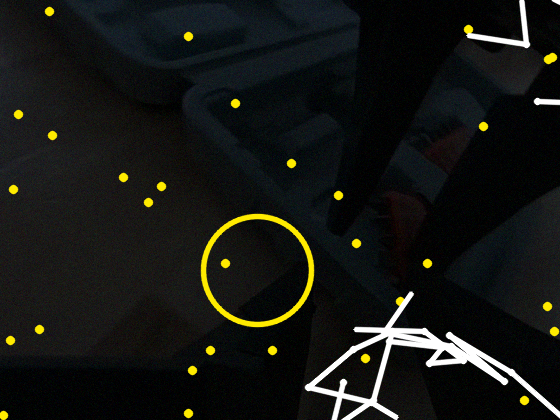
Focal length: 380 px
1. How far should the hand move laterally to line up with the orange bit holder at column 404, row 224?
right 2.2cm
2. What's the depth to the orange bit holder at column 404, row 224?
around 15.0cm
